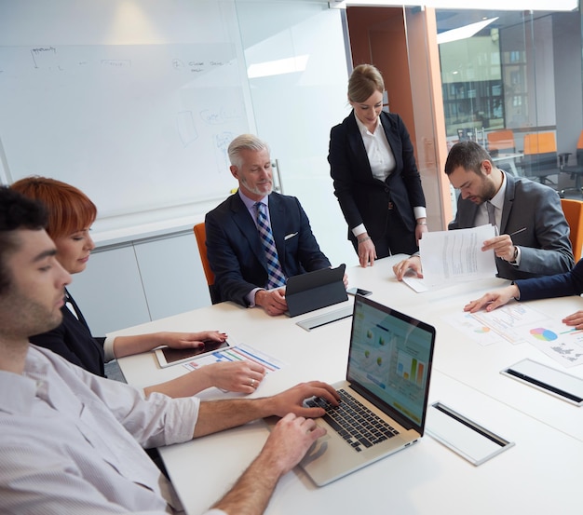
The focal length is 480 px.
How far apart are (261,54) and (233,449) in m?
3.54

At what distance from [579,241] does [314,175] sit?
2.54 metres

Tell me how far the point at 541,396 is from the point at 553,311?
54 centimetres

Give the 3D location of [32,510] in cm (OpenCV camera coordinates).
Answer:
(-38, 37, 71)

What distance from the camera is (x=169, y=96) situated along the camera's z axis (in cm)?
373

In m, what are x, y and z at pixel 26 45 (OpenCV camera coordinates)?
(-1.77, -1.42, 3.22)

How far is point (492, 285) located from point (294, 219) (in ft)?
3.22

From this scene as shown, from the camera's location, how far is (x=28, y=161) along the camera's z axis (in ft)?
10.9

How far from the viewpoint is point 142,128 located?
144 inches

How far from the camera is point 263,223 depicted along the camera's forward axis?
234 cm

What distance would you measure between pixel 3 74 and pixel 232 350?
2.76 meters

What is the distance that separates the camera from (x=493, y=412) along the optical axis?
3.62 feet

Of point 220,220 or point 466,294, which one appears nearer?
point 466,294

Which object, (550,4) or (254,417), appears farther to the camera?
(550,4)

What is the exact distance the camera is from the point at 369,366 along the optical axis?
117 centimetres

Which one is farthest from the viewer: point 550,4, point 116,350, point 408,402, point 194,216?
point 550,4

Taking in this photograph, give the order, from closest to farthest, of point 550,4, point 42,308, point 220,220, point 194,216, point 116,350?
point 42,308 → point 116,350 → point 220,220 → point 194,216 → point 550,4

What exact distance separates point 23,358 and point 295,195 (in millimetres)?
3365

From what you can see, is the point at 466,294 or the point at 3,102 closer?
the point at 466,294

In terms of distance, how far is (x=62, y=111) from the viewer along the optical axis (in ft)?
11.1

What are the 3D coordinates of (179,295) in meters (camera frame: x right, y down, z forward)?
(-0.87, 0.30, 3.74)

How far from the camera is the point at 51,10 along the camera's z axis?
326cm

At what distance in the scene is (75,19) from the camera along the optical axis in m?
3.34
